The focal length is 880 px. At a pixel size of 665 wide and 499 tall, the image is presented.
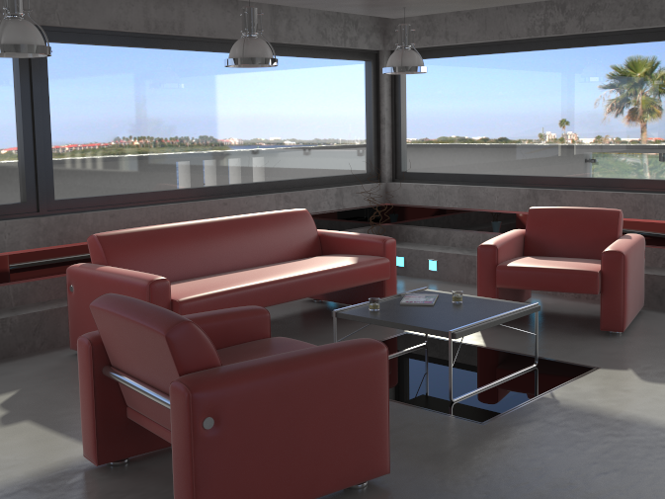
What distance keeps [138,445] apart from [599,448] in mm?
2314

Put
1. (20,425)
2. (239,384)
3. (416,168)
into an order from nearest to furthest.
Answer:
(239,384)
(20,425)
(416,168)

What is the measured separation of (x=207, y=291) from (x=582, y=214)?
339 cm

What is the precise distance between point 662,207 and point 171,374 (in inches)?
221

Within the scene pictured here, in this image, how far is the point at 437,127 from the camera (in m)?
9.64

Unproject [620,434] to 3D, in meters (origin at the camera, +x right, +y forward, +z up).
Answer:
(1.52, 4.66, -0.98)

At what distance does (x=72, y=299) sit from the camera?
20.9 feet

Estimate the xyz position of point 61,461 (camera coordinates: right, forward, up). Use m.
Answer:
(-1.36, 4.46, -1.06)

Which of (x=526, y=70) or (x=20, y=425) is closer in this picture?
(x=20, y=425)

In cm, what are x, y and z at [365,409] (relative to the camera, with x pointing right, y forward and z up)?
(15, 395, -72)

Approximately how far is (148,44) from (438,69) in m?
3.39

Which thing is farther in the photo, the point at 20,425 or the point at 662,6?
the point at 662,6

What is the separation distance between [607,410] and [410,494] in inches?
63.9

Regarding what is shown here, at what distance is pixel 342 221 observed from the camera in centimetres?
949

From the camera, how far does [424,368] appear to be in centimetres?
597

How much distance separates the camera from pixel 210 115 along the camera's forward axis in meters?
8.23

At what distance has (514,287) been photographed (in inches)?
272

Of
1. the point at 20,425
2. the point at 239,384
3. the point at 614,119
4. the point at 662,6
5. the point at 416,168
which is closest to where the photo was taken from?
the point at 239,384

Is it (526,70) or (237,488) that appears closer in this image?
(237,488)

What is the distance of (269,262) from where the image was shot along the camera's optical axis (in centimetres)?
750

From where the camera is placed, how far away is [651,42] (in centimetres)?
791

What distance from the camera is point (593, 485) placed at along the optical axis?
402 cm

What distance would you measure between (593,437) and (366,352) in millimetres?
1490
